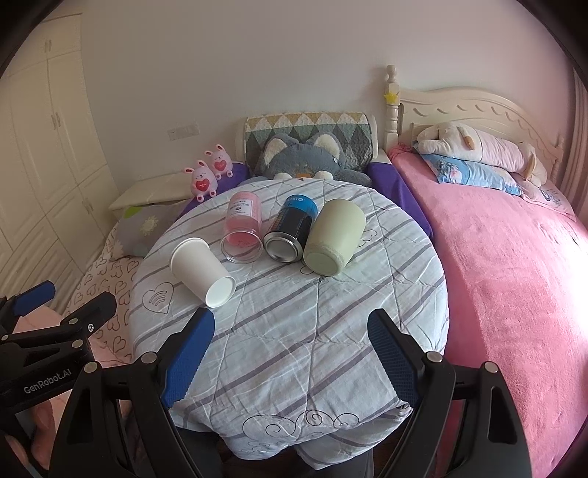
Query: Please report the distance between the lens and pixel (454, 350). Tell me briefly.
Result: 432 millimeters, roughly.
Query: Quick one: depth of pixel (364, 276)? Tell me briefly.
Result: 316 millimeters, roughly.
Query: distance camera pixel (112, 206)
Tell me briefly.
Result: Approximately 1292 millimeters.
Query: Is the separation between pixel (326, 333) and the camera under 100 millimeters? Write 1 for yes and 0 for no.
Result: 0
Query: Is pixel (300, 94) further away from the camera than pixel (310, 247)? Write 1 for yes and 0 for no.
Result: 1
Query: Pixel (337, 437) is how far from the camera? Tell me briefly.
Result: 238 millimeters, roughly.
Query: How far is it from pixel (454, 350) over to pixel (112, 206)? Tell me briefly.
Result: My estimate is 2039 millimeters.
